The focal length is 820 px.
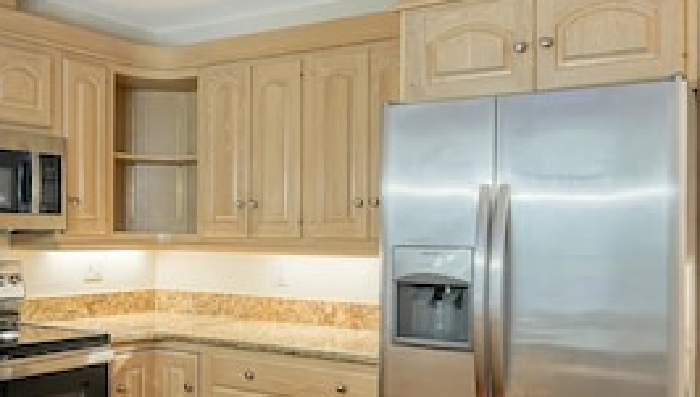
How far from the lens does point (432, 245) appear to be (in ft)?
8.77

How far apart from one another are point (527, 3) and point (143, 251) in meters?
2.49

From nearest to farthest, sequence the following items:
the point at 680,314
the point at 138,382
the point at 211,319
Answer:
the point at 680,314 → the point at 138,382 → the point at 211,319

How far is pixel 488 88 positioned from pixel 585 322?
0.82 metres

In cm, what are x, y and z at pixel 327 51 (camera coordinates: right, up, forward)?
(-10, 63, 355)

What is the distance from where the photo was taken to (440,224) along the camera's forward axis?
2667 millimetres

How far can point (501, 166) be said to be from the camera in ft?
8.39

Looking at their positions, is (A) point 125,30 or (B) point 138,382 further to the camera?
(A) point 125,30

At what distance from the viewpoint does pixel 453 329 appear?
2.67 m

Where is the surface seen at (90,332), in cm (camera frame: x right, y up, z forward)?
(-108, -56, 332)

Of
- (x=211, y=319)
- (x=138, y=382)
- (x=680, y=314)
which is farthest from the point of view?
(x=211, y=319)

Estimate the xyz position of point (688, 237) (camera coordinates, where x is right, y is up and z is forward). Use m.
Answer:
(0.93, -0.11, 2.33)

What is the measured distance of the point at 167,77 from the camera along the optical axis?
3.94 meters

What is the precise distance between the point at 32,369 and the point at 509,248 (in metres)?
1.80

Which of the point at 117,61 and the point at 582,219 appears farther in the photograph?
the point at 117,61

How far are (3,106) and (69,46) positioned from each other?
1.48 ft

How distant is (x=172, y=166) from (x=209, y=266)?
0.56 m

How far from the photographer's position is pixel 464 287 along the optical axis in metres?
2.64

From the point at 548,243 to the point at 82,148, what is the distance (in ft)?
7.07

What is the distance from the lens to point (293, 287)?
13.0 ft

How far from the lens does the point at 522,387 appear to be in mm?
2496

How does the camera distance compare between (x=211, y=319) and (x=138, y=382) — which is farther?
(x=211, y=319)

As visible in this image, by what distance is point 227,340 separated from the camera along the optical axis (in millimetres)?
3381
